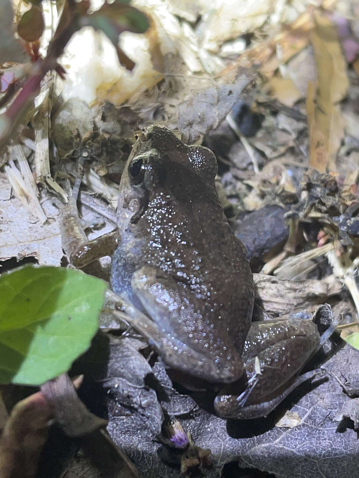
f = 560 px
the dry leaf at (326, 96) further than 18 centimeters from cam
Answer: no
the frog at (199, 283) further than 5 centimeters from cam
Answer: yes
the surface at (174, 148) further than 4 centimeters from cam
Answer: yes
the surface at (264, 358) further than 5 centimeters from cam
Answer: yes
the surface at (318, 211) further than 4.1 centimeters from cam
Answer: yes
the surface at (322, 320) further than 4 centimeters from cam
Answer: yes
